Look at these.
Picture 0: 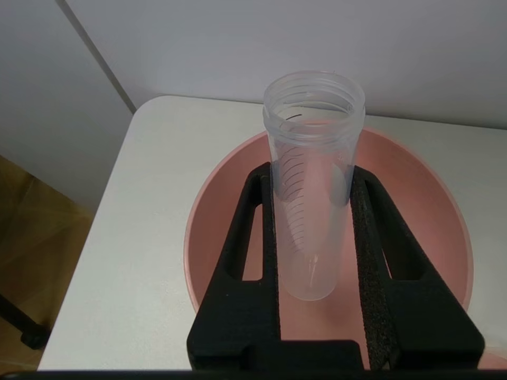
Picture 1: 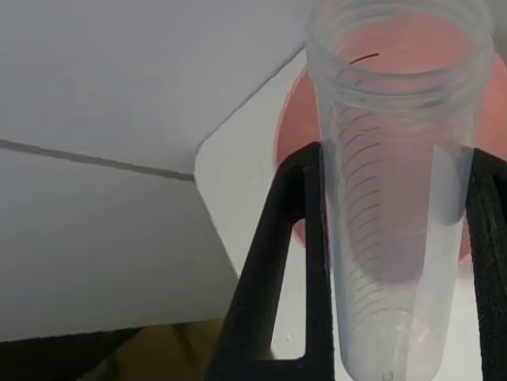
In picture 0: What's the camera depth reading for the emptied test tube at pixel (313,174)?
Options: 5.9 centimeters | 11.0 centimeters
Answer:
11.0 centimeters
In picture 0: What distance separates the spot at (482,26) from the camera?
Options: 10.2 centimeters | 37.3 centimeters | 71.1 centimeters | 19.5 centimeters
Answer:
19.5 centimeters
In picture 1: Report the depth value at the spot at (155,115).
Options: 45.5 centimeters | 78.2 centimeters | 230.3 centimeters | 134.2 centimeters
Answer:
45.5 centimeters
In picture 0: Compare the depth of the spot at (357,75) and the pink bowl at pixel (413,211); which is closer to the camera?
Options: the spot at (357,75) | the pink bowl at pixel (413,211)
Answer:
the pink bowl at pixel (413,211)
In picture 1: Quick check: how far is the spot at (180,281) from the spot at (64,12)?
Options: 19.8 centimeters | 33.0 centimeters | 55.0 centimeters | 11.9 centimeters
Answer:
55.0 centimeters
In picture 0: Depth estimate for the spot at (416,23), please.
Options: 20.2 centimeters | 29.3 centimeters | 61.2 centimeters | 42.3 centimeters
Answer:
20.2 centimeters
